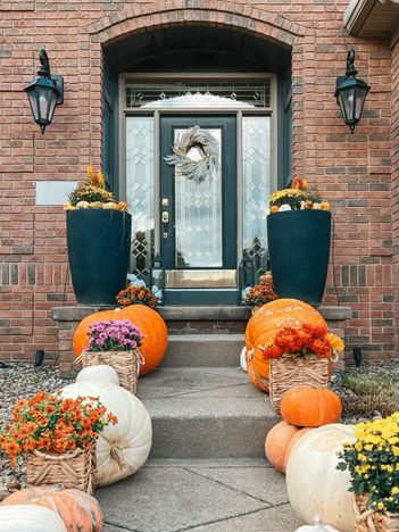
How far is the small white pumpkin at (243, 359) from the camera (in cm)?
410.2
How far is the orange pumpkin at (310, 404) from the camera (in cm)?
267.6
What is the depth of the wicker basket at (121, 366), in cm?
334.0
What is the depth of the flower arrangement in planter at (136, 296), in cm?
459.2
